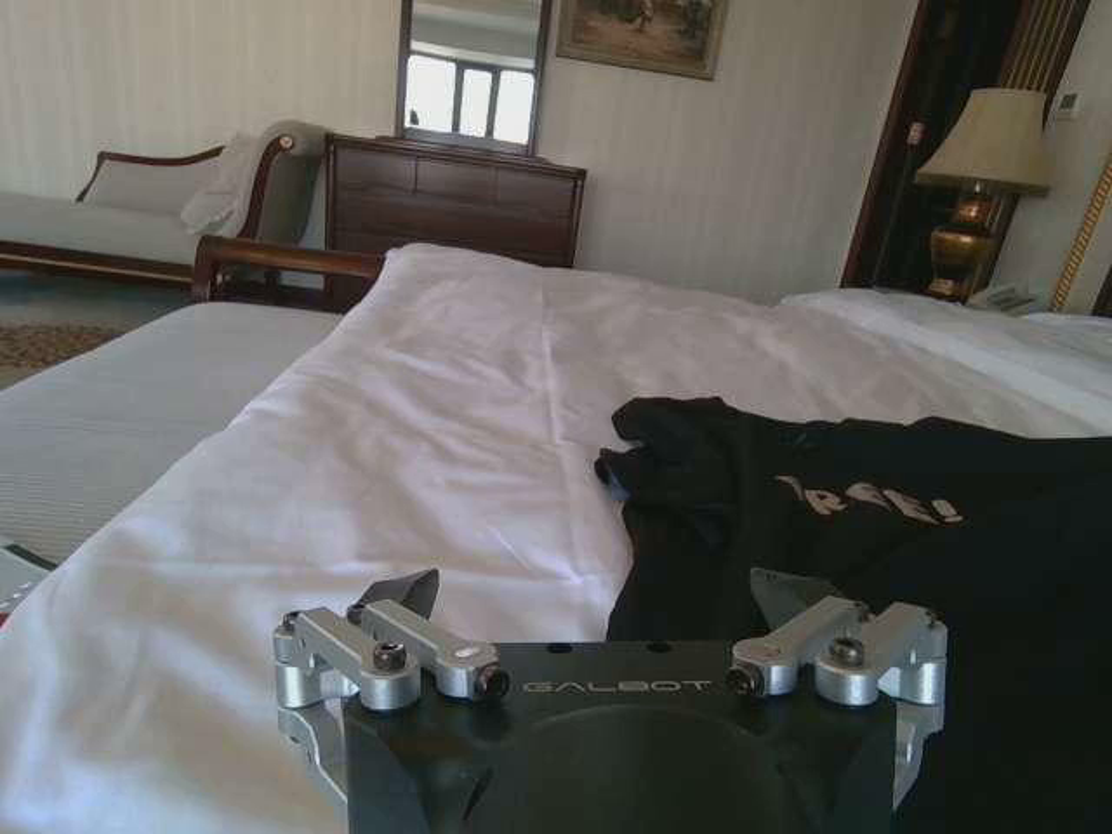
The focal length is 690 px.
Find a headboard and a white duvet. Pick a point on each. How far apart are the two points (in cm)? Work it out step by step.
Headboard: pixel (400, 191), depth ~ 307.2 cm
White duvet: pixel (435, 435), depth ~ 60.2 cm
Offset in the image plane ~ 122.3 cm
Depth offset = 307.2 - 60.2 = 247.0 cm
Distance = sqrt(offset in the image plane**2 + depth offset**2) = sqrt(122.3**2 + 247.0**2) = 275.6 cm
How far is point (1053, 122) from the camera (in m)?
2.44
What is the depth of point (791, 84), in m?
3.48
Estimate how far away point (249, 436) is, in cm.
54.7
